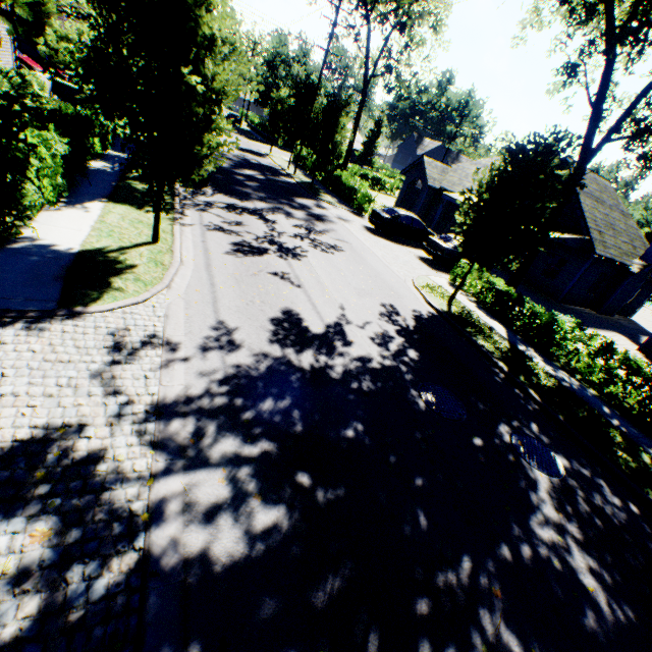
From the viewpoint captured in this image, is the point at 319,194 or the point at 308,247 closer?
the point at 308,247

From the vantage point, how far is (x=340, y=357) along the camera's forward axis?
746 centimetres

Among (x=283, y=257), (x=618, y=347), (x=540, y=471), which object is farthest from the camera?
(x=618, y=347)

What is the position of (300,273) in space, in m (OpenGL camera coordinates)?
(-0.86, 1.74, -10.80)

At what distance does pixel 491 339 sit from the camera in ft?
36.7

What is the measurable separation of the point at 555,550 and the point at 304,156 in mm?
36698

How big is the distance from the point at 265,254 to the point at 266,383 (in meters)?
6.45

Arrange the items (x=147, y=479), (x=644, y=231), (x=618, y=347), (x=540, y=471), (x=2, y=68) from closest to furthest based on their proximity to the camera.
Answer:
1. (x=147, y=479)
2. (x=540, y=471)
3. (x=2, y=68)
4. (x=618, y=347)
5. (x=644, y=231)

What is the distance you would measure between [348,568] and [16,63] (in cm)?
2327

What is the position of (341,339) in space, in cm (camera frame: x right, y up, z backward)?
(39, -34, -811)

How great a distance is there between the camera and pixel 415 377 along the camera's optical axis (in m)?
7.80

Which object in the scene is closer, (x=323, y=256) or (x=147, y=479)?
(x=147, y=479)

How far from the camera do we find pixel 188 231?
10680 mm

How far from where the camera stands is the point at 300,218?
1697cm

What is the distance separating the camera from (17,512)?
10.5ft

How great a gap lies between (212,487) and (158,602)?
1182 millimetres

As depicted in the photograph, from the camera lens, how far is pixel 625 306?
79.9ft

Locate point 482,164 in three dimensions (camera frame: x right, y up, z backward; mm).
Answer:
(14825, 15308, -30906)

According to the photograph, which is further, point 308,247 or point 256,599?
point 308,247

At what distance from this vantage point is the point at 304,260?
11961mm

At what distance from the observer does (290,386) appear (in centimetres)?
607

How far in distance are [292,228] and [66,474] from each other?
12.9m

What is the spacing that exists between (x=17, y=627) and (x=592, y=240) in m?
25.6
